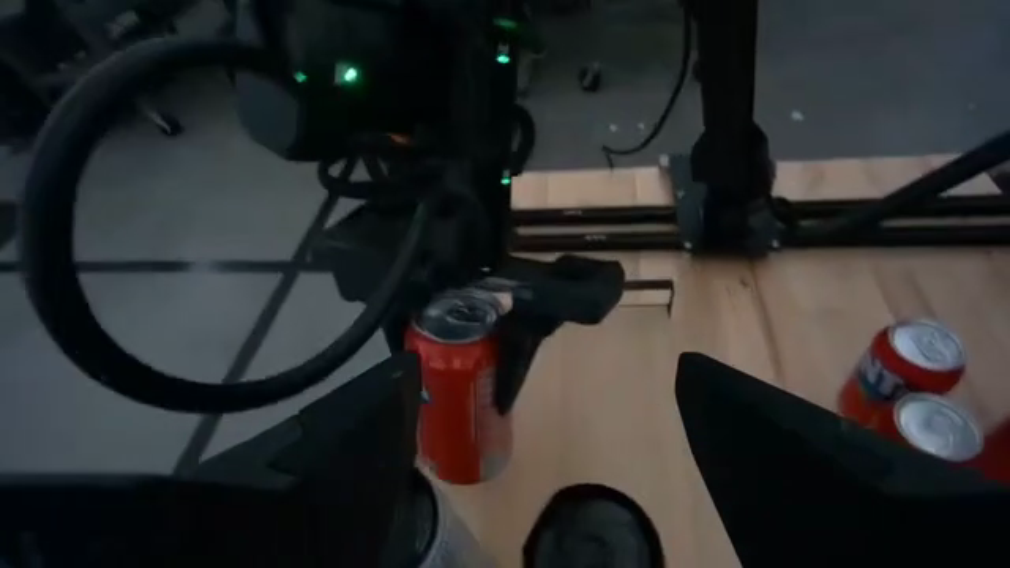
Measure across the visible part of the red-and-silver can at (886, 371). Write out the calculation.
Physical size ~ 10.8 cm
Edge pixels: (841, 390), (959, 342)
Size in pixels = sqrt((959 - 841)**2 + (390 - 342)**2) = 127 px
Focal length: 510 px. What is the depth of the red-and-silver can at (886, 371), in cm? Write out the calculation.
Depth = focal length * physical size / size in pixels = 510 * 10.8 / 127 = 43.4 cm
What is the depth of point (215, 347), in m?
1.85
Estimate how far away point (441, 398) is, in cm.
27.8
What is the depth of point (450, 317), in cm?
26.4
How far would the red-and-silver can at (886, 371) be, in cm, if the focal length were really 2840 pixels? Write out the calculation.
Depth = focal length * physical size / size in pixels = 2840 * 10.8 / 127 = 241.5 cm
